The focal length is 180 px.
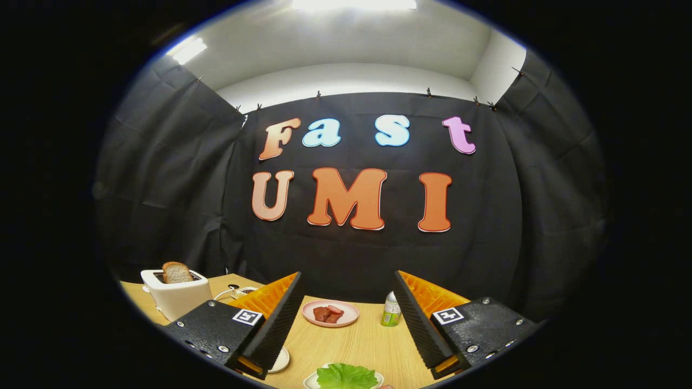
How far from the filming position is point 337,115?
3.284 feet

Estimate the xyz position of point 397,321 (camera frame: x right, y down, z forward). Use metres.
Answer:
(0.139, 0.412, 0.399)

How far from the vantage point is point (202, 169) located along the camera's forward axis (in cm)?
86.8

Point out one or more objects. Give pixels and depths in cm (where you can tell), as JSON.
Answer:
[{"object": "small white plate", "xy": [310, 381]}, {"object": "small dish", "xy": [241, 292]}, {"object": "wooden table", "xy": [362, 346]}, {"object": "pink plate", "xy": [330, 313], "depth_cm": 46.9}, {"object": "small green-and-white bottle", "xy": [390, 310], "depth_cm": 40.5}, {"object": "white toaster", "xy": [175, 296]}]

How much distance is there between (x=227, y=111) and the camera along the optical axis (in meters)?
1.060

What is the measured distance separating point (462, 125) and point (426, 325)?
1.136 m

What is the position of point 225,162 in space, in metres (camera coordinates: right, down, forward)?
(-0.933, -0.329, 1.047)

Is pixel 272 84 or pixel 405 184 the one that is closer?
pixel 405 184

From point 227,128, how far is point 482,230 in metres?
1.887

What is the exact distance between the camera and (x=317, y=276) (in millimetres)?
778

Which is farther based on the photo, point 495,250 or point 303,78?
point 303,78

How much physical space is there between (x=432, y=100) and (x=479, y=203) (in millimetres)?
799

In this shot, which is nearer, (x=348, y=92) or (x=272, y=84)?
(x=348, y=92)

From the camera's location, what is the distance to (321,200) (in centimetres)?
85.9

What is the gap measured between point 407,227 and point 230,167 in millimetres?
1256

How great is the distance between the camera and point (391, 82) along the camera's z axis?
1.122m

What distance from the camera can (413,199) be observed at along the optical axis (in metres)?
0.773

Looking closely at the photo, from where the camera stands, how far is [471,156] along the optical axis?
2.489ft
